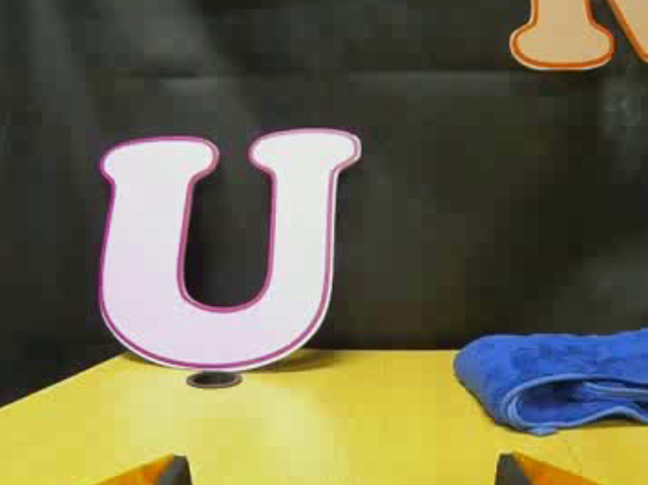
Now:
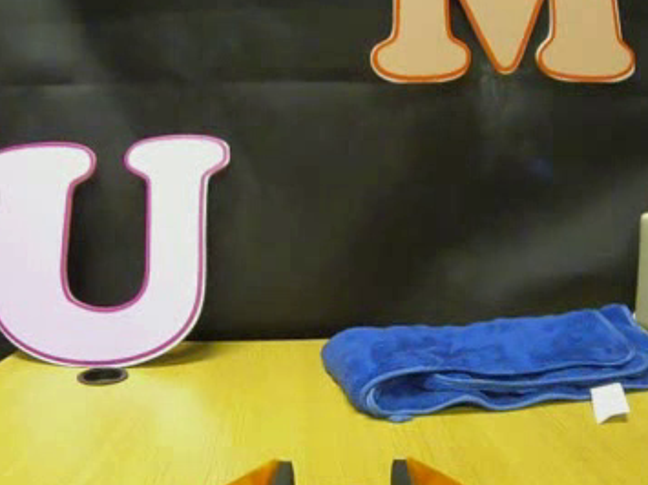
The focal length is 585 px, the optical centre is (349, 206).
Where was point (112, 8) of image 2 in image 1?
out of view
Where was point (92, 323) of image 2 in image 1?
[207, 324]
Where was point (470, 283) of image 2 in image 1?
[615, 291]
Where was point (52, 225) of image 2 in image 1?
[170, 221]
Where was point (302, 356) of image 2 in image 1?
[432, 366]
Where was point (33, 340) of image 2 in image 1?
[144, 340]
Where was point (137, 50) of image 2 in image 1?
[262, 42]
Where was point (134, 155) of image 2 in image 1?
[259, 150]
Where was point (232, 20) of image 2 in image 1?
[363, 9]
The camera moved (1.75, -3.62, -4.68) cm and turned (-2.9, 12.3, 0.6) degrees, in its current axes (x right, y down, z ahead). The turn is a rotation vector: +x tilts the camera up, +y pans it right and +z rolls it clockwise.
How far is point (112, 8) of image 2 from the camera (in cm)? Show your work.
Match in image 1: out of view, so can't triangulate
Depth ≈ 66.3 cm
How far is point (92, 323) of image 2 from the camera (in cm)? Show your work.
Match in image 1: (207, 324)
Lens distortion: too large to triangulate
Depth ≈ 62.2 cm
